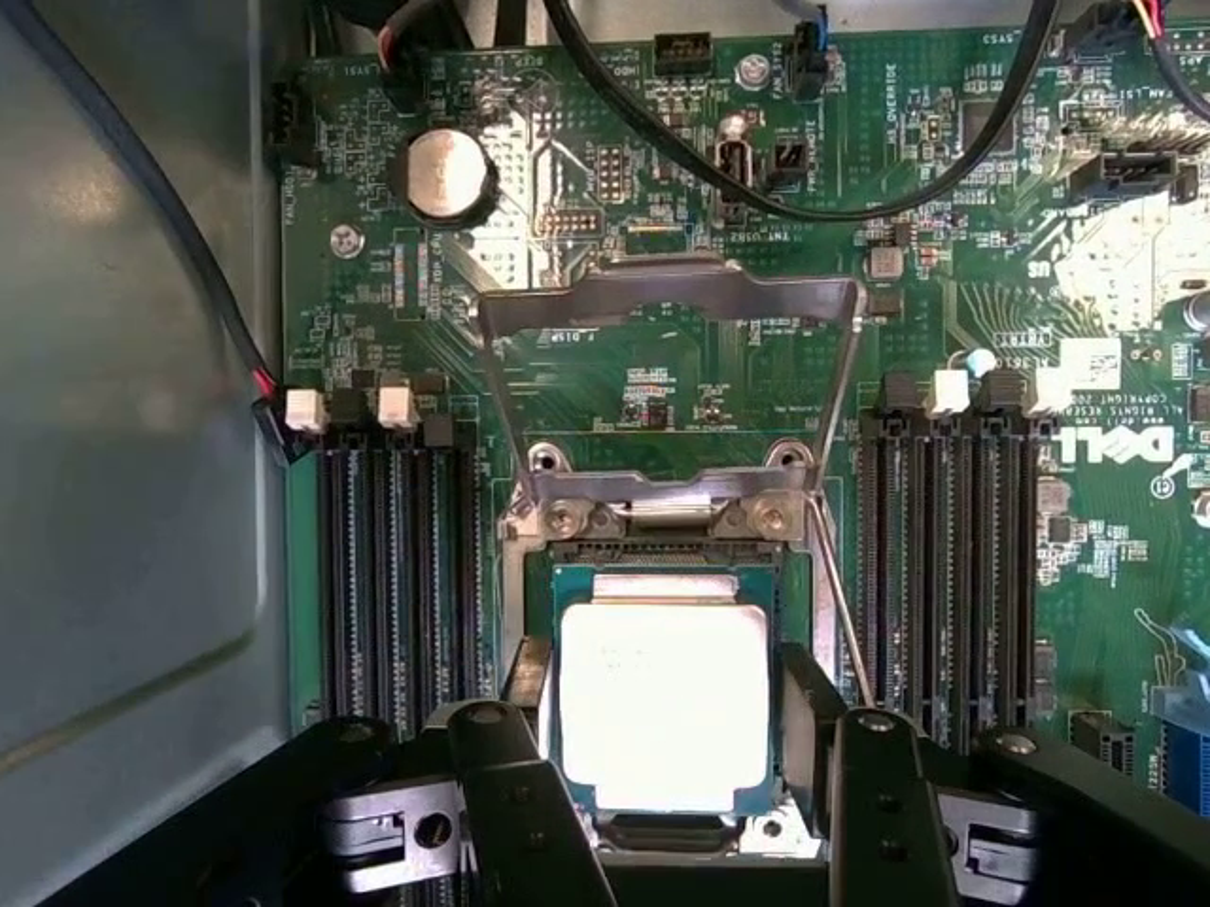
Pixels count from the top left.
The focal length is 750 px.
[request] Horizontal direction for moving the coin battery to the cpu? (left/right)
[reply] right
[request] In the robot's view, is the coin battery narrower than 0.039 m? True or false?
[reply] true
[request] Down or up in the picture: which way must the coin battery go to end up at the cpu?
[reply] down
